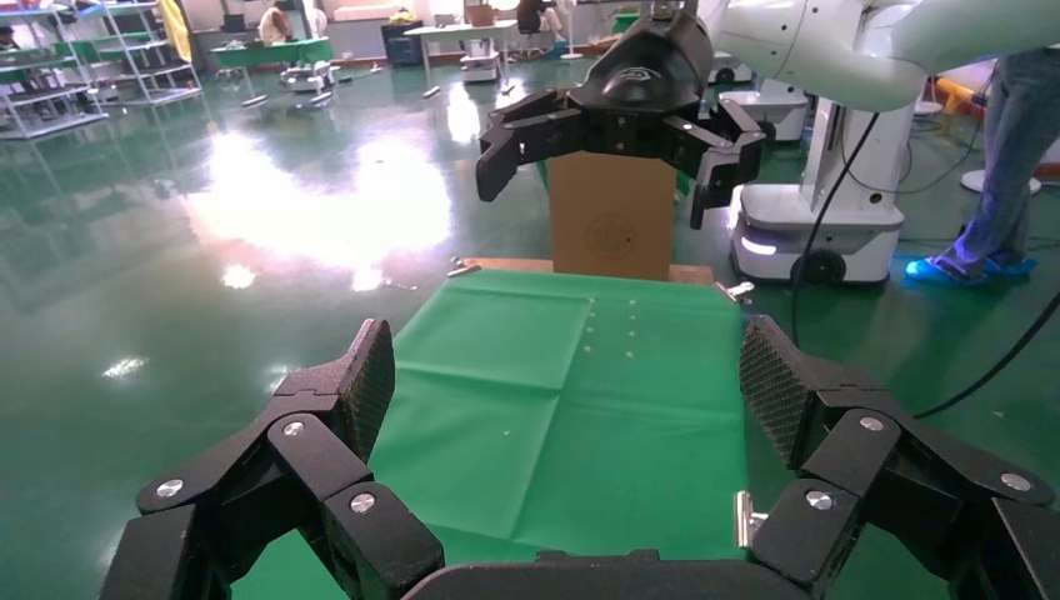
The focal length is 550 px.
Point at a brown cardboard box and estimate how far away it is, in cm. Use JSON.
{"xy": [609, 190], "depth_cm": 172.0}
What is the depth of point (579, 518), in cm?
65.3
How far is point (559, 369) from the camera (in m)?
0.884
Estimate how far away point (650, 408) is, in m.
0.806
